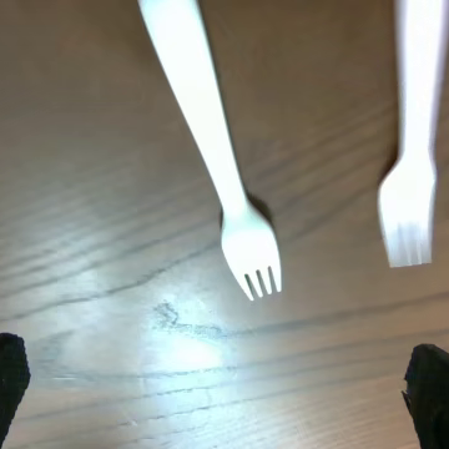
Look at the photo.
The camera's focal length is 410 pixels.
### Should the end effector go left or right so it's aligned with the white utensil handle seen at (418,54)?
Right.

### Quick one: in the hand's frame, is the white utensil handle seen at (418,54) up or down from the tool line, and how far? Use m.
Up: 0.065 m.

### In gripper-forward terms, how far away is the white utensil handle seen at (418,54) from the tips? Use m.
0.124 m.

